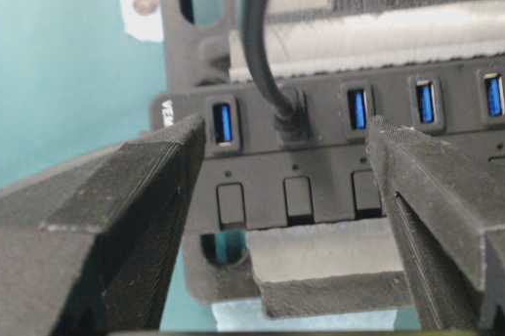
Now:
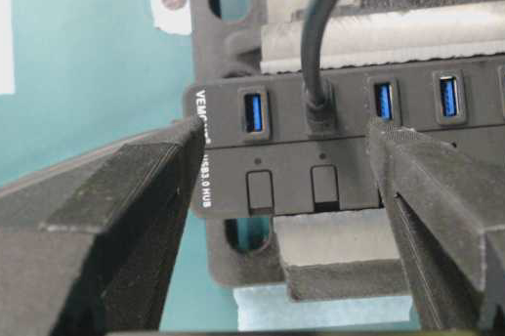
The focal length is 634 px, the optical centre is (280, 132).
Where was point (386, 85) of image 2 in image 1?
[360, 92]
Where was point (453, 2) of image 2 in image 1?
[429, 3]
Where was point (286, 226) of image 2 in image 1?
[259, 241]
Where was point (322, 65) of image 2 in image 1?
[293, 72]
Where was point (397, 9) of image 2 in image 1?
[371, 11]
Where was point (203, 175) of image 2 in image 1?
hidden
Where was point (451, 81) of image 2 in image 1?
[428, 86]
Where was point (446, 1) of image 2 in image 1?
[422, 2]
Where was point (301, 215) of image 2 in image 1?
[274, 229]
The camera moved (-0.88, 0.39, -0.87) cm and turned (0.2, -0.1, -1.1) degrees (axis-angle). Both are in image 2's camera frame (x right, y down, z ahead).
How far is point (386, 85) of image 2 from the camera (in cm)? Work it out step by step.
In image 1: (360, 92)
Lens distortion: small
Corrected for the turn = (360, 92) rotated by (-0.2, 0.1, 1.1) degrees = (362, 96)
Parallax in x = 362 - 386 = -24 px
Pixels from centre = 362 - 280 = 82 px
Depth = (focal length * move right - pixels from centre * move ahead) / parallax = (634 * (-0.88) - 82 * (-0.87)) / (-24) = (-557.92 - (-71.34)) / (-24) = -486.58 / (-24) = 20.3 cm
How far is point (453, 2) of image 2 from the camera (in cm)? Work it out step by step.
In image 1: (429, 3)
Lens distortion: small
Corrected for the turn = (429, 3) rotated by (-0.2, 0.1, 1.1) degrees = (432, 8)
Parallax in x = 432 - 453 = -21 px
Pixels from centre = 432 - 280 = 152 px
Depth = (focal length * move right - pixels from centre * move ahead) / parallax = (634 * (-0.88) - 152 * (-0.87)) / (-21) = (-557.92 - (-132.24)) / (-21) = -425.68 / (-21) = 20.3 cm
